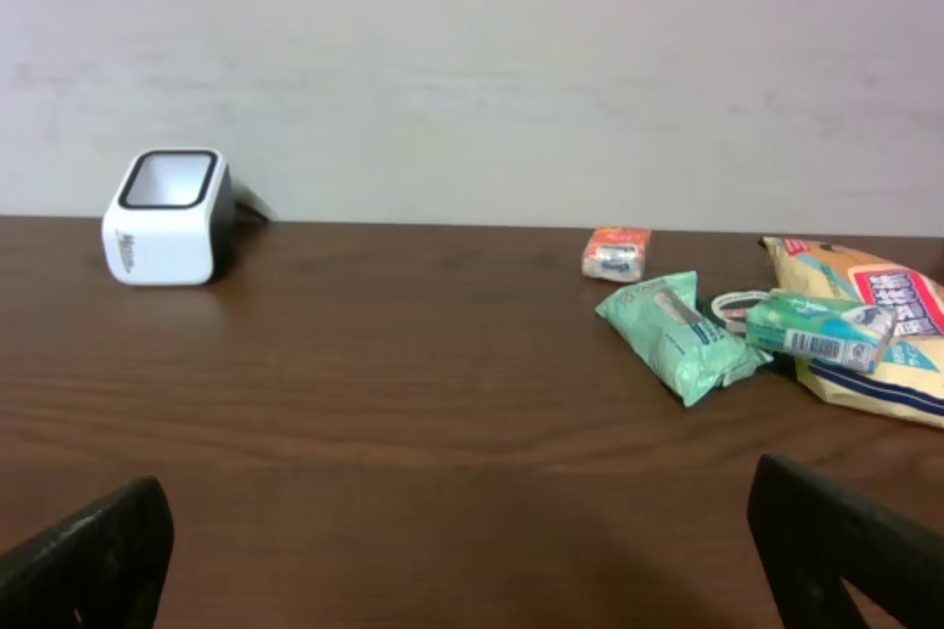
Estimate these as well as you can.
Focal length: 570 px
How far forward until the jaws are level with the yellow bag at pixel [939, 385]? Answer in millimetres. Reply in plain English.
For the fingertips to be even with the yellow bag at pixel [939, 385], the arm must advance 226 millimetres.
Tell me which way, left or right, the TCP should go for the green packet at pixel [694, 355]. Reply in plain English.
Compared with the jaws, the green packet at pixel [694, 355] is off to the right.
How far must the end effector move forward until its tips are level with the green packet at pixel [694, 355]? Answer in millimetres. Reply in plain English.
The approach depth from the fingertips to the green packet at pixel [694, 355] is about 250 millimetres.
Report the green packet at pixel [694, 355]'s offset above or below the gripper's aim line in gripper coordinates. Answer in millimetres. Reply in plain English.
The up/down offset of the green packet at pixel [694, 355] from the tool axis, in the gripper's frame, is 106 millimetres down.
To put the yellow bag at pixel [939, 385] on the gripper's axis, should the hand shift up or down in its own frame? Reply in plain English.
For pointing at the yellow bag at pixel [939, 385], the required vertical shift in the gripper's own frame is down.
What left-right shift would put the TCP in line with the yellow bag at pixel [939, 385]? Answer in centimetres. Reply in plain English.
The left/right displacement of the yellow bag at pixel [939, 385] relative to the tool tip is 30.1 centimetres to the right.
